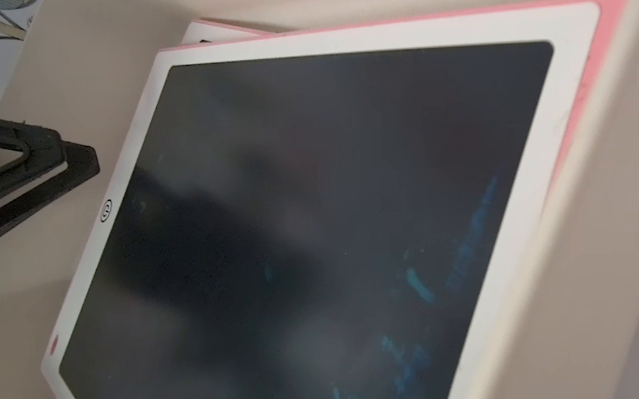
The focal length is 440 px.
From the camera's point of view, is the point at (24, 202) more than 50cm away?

no

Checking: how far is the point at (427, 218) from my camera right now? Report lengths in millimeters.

Close to 112mm.

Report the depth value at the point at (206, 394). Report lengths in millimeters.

Approximately 162mm.

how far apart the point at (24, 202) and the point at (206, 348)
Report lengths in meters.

It comes to 0.139m.

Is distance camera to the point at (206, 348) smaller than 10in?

yes

